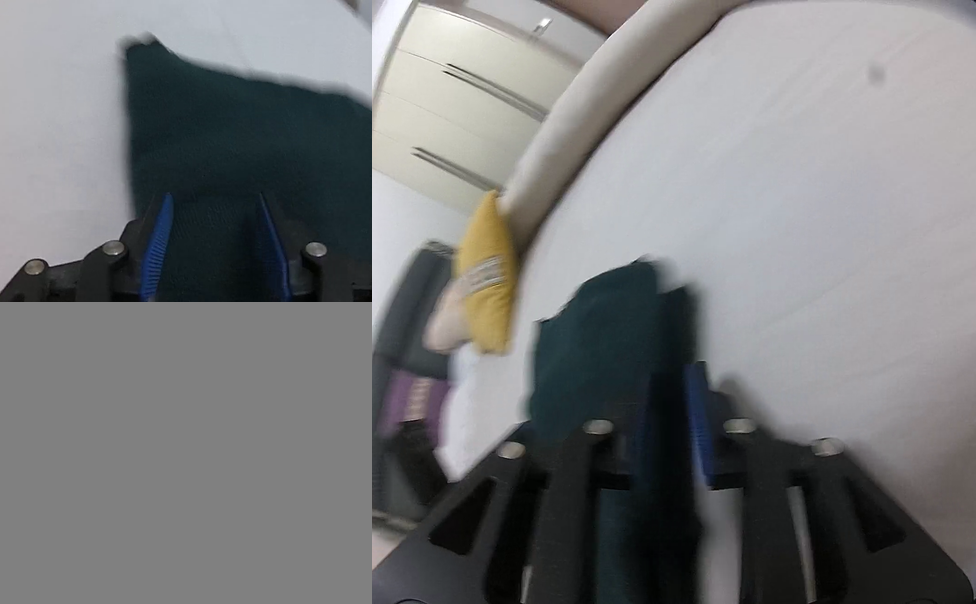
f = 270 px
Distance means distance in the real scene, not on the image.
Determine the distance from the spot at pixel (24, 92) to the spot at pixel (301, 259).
21.3 centimeters.
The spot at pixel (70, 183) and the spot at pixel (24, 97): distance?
8.3 centimeters.
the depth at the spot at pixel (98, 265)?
7.3 centimeters.
